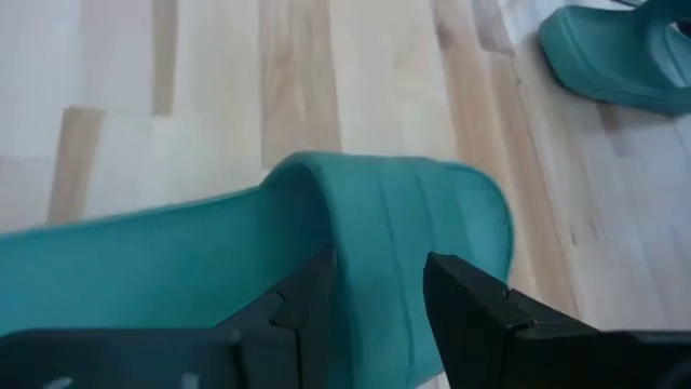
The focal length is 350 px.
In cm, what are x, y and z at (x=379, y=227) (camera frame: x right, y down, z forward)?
(1.2, 1.1, 12.7)

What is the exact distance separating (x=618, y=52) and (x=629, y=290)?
0.685 feet

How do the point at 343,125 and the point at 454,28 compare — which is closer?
the point at 343,125

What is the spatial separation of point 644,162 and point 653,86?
0.069m

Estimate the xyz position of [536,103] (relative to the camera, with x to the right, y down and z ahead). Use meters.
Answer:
(0.158, -0.078, 0.290)

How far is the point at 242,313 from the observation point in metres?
0.063

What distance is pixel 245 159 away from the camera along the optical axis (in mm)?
182

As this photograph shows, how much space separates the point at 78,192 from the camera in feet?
0.492

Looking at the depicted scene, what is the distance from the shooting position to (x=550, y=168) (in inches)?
10.77

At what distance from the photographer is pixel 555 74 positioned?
31.4 centimetres

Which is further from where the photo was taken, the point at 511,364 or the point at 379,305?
the point at 379,305

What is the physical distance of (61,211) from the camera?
146mm

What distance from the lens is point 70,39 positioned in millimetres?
167

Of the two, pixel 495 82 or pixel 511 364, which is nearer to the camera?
pixel 511 364

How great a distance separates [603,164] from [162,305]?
34.5 centimetres

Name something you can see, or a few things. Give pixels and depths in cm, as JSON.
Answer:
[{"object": "wide strap", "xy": [394, 217], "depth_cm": 13.3}]

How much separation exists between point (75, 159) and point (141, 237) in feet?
0.182

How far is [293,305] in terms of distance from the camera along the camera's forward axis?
0.066 metres
